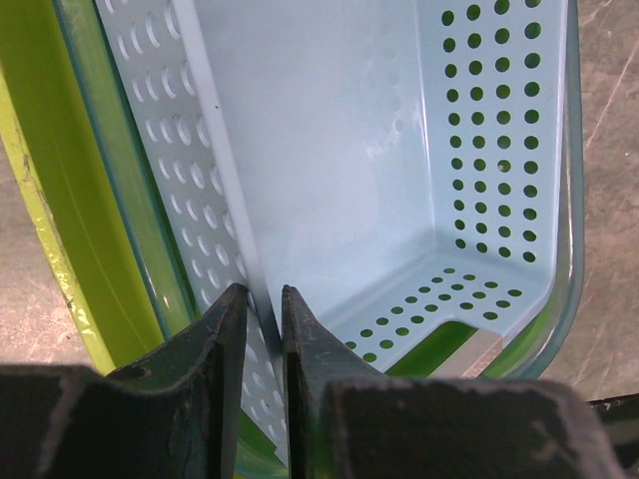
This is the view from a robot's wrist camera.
Query: Estimate how far from the lens the spot at (x=90, y=241) is. Measure in m.
Result: It's about 0.191 meters away.
Query: Say the depth of the spot at (x=335, y=22). Measure in m.
Result: Roughly 0.245 meters from the viewpoint.
Query: Which has the larger depth value, the spot at (x=610, y=360) or the spot at (x=569, y=130)?
Result: Farther: the spot at (x=610, y=360)
Query: Which one is more distant from the lens: the spot at (x=329, y=372) or the spot at (x=479, y=340)?
Result: Probably the spot at (x=479, y=340).
